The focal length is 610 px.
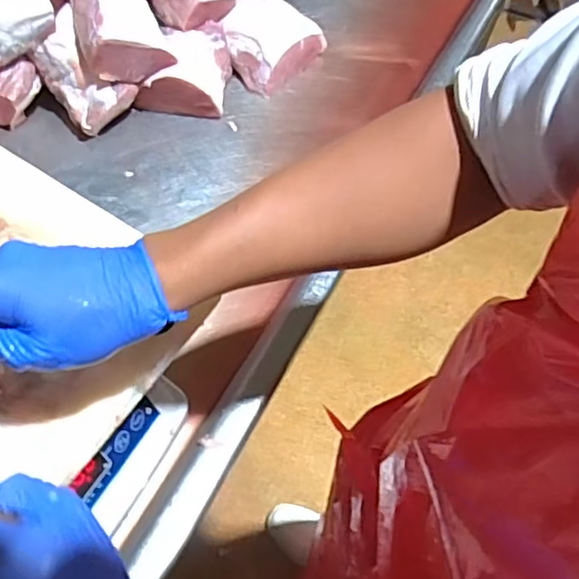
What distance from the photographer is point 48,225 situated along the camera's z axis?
1.628ft

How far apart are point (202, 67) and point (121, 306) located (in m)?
0.598

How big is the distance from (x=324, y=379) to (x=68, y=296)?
1286mm

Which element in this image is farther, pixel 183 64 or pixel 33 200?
pixel 183 64

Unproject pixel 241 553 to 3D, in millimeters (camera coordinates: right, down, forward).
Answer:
(-107, 540, 1309)

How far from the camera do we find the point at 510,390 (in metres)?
0.250

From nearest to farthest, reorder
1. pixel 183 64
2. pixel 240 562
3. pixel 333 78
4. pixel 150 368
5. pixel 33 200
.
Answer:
pixel 150 368 < pixel 33 200 < pixel 183 64 < pixel 333 78 < pixel 240 562

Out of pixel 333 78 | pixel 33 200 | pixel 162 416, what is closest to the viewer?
pixel 33 200

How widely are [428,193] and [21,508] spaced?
28.7 centimetres

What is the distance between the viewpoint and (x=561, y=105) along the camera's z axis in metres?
0.310

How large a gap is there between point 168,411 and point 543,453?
0.390 meters

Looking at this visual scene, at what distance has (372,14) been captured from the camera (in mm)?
1005

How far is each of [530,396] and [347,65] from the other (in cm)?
78.7

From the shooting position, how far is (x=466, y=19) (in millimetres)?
1017

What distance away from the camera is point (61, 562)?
302mm

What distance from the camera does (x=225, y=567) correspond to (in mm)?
1286

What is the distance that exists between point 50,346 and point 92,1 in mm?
578

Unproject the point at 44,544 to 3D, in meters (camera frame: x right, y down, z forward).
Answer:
(-0.123, 0.128, 0.302)

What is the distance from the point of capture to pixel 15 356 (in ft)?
1.074

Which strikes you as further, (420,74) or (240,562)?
(240,562)

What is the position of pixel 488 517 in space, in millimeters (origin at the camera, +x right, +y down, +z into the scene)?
(66, 77, 230)

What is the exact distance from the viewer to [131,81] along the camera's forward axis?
777 millimetres

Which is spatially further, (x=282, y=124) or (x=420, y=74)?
(x=420, y=74)
